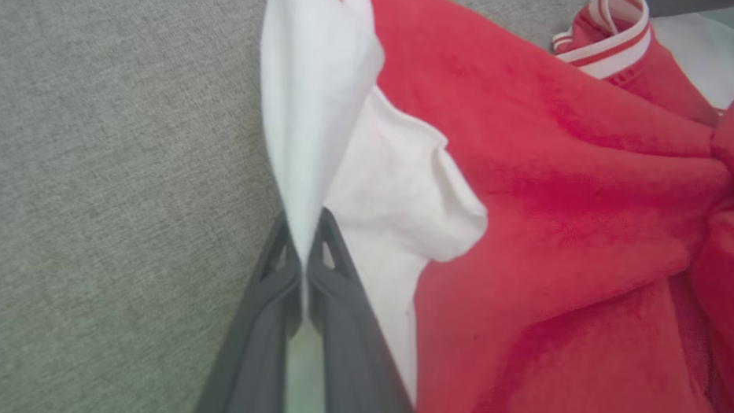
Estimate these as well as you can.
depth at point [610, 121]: 17 centimetres
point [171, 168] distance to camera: 14 centimetres
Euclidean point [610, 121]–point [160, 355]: 19 centimetres
